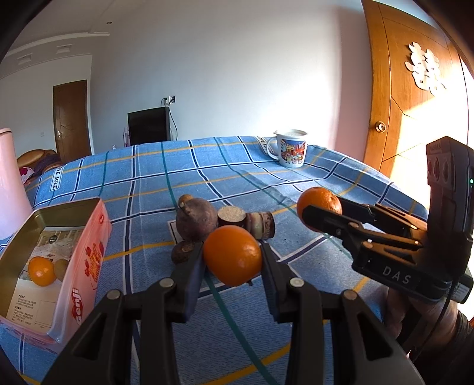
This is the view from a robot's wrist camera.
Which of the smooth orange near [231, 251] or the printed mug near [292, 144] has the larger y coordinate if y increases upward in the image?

the printed mug

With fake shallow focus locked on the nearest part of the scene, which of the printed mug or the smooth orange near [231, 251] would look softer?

the printed mug

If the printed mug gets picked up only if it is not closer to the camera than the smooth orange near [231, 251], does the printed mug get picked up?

yes

